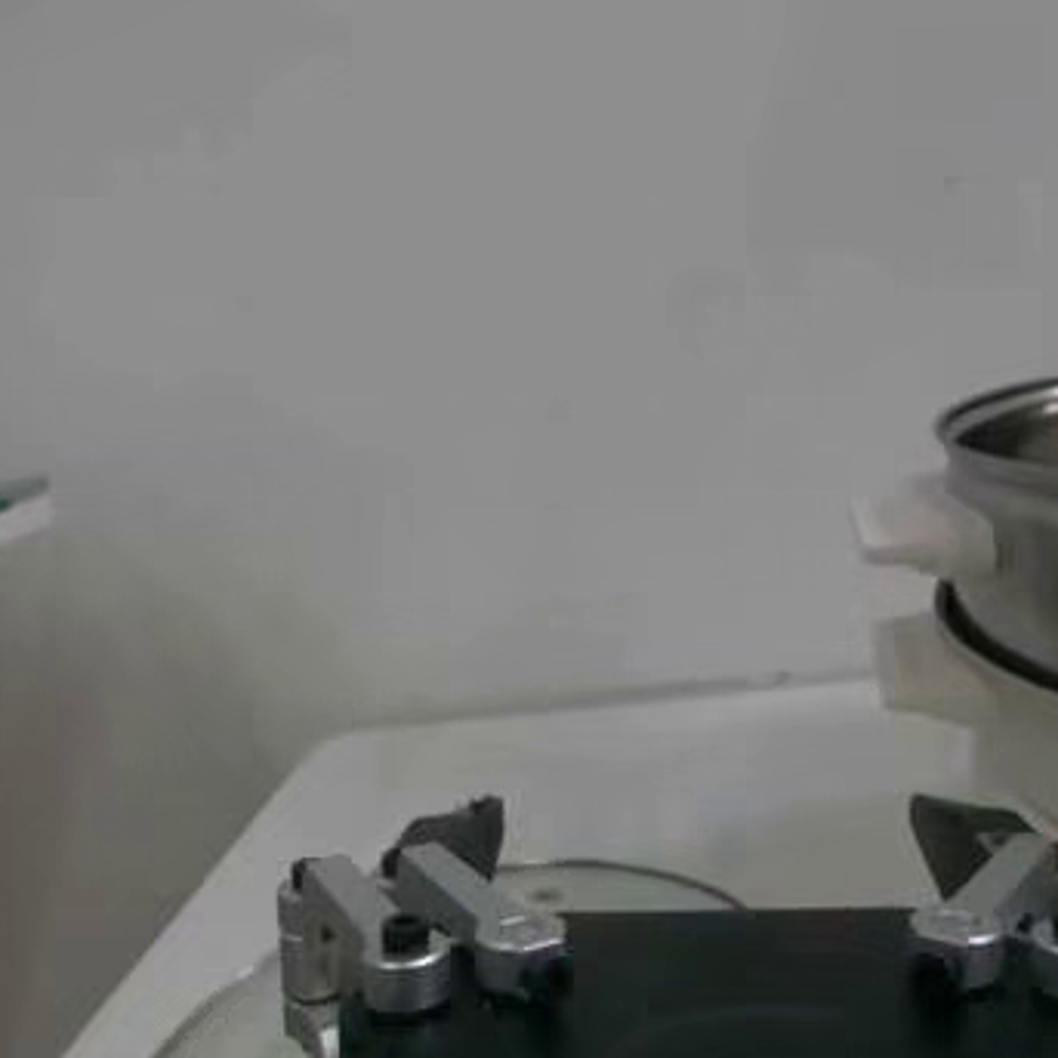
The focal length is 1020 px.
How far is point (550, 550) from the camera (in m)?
0.708
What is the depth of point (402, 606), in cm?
72.5
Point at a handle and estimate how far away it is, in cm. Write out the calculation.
Pixel: (917, 529)
Edges: (855, 525), (991, 525)
Apparent size = 991 - 855 = 136 px
Real size: about 4.8 cm
Distance from the camera = focal length * real size / apparent size = 1020 * 4.8 / 136 = 36.0 cm
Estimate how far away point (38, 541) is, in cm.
72.6
